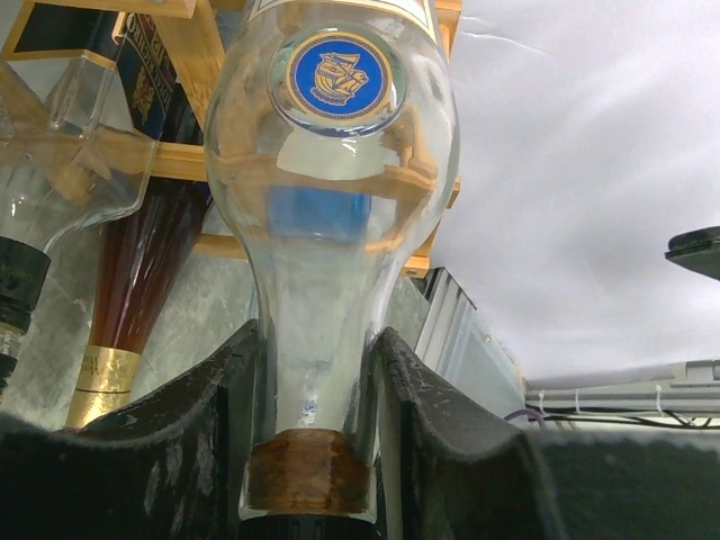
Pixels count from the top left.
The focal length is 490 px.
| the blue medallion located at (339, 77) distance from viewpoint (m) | 0.124 |
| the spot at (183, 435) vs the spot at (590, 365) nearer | spot at (183, 435) |
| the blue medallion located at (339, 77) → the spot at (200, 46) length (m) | 0.081 |
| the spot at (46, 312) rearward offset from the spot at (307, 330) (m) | 0.180 |
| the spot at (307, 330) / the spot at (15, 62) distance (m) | 0.143 |
